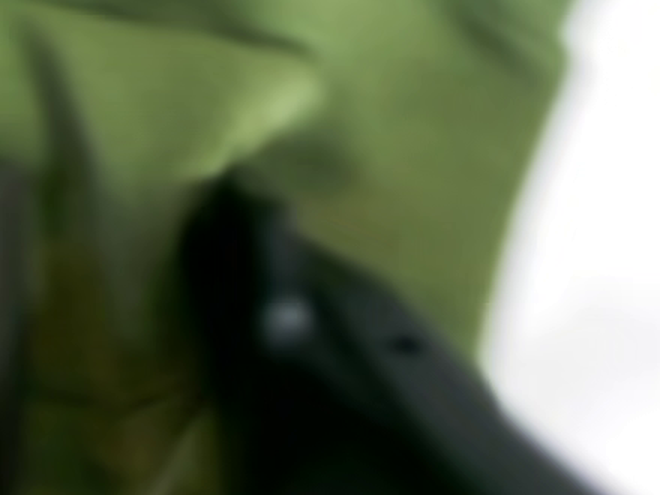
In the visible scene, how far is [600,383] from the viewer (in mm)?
175

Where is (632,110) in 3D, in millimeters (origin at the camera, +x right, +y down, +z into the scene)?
(51, -24, 164)

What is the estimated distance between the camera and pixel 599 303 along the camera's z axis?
17.2cm

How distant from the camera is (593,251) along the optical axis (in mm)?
169

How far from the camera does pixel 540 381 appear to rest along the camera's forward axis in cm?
17.2

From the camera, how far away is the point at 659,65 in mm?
164

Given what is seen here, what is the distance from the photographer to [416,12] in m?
0.127

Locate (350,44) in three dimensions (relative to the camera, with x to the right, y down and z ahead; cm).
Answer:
(0.2, -2.9, 12.4)

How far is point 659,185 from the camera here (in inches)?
6.67

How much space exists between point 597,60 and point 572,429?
6.9 cm

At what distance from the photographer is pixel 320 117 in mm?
124

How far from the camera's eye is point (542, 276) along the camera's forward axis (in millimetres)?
167

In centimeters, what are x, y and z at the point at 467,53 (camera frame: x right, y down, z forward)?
(1.9, -2.8, 13.1)
